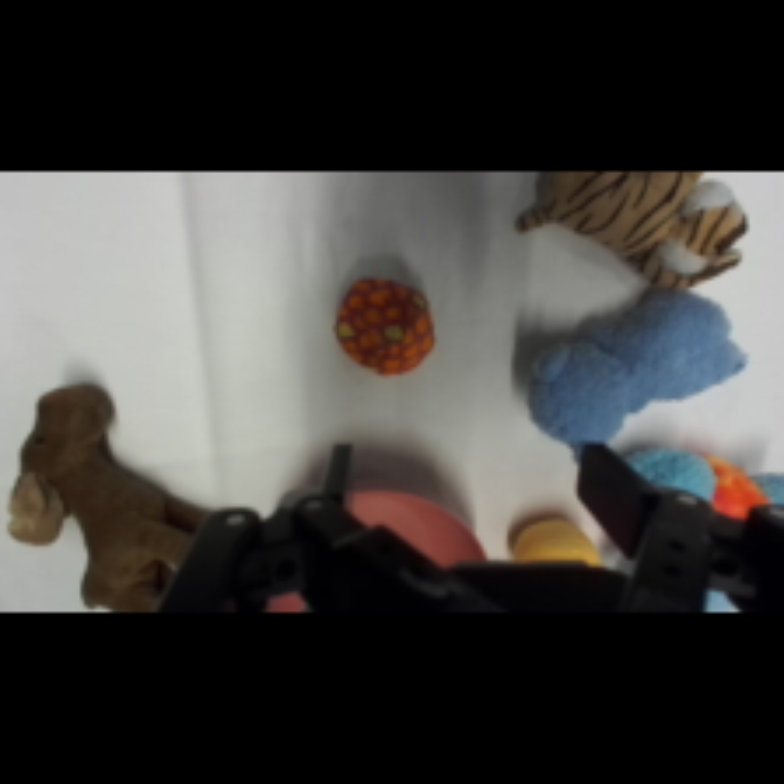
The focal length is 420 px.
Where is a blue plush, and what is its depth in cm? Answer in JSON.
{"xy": [673, 344], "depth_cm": 28.5}
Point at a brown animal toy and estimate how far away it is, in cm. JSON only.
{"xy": [138, 533], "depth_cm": 31.2}
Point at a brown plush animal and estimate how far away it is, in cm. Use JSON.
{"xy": [677, 229], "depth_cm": 26.7}
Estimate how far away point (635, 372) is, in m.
0.289
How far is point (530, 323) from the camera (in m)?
0.330
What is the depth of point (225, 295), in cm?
31.6
